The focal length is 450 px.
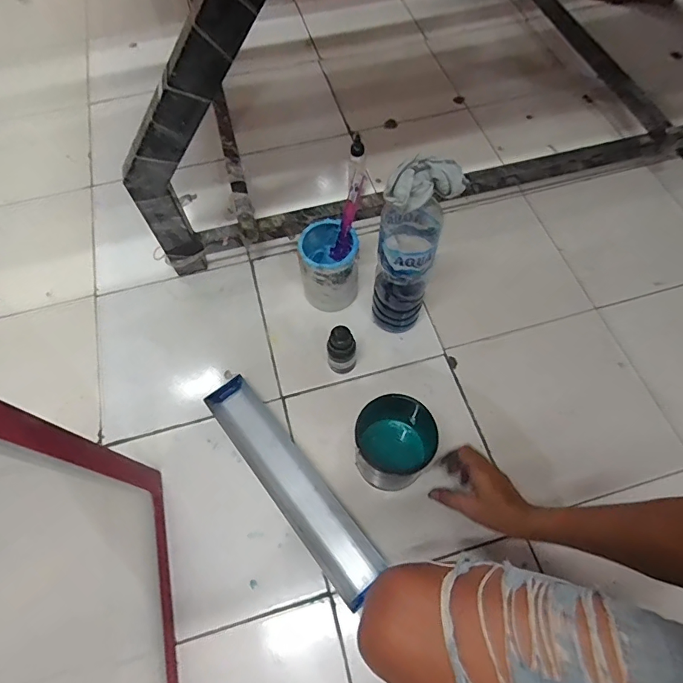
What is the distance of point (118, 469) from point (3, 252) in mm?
611

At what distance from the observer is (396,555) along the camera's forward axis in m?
0.656

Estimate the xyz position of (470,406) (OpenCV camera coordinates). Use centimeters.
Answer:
(21.6, 10.9, 75.1)

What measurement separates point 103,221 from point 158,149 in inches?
14.50

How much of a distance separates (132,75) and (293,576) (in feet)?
4.064

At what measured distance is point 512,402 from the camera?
2.480 feet

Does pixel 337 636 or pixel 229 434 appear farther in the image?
pixel 229 434

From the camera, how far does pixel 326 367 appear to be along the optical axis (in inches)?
30.46

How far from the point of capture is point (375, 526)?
0.670m

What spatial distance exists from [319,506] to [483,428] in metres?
0.290

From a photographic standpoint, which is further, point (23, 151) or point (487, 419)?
point (23, 151)

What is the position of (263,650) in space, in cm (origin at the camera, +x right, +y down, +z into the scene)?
(-10.6, 41.9, 60.8)

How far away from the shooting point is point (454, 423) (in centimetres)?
72.4

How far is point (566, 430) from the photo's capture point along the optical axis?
731 mm

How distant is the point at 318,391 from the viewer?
757 mm

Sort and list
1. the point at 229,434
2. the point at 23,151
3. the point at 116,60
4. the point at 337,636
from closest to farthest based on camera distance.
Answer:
the point at 337,636, the point at 229,434, the point at 23,151, the point at 116,60

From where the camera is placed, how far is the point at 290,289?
2.815 ft

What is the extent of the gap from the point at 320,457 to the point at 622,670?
0.444m

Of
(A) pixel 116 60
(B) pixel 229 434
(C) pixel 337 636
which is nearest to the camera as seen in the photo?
(C) pixel 337 636

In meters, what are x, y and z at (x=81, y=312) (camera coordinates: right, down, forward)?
(-0.483, -0.055, 0.836)

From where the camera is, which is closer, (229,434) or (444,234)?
(229,434)

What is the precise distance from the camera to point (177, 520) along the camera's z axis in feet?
2.205

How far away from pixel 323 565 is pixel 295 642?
0.341ft
